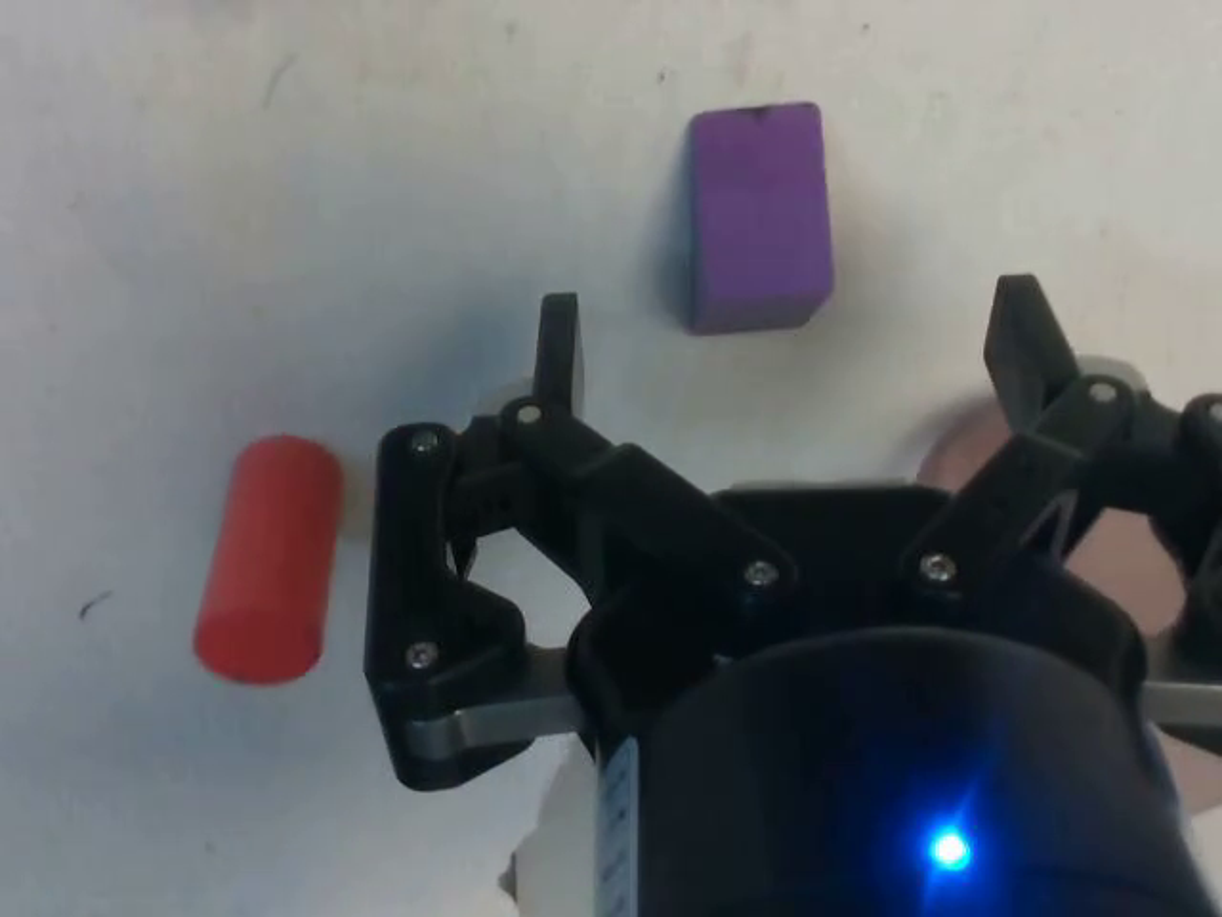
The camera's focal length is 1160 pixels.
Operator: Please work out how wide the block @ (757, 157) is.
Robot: About 0.028 m
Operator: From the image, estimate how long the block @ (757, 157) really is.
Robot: About 0.052 m
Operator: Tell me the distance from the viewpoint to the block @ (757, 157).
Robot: About 0.254 m
